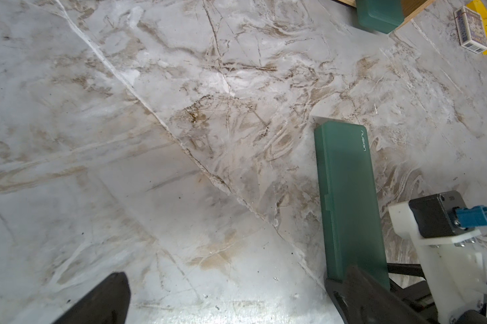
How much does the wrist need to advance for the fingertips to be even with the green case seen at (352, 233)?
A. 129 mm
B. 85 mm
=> A.
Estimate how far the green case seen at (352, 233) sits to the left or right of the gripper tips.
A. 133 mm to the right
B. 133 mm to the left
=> A.
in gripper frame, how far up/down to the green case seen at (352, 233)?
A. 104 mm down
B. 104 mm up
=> A.
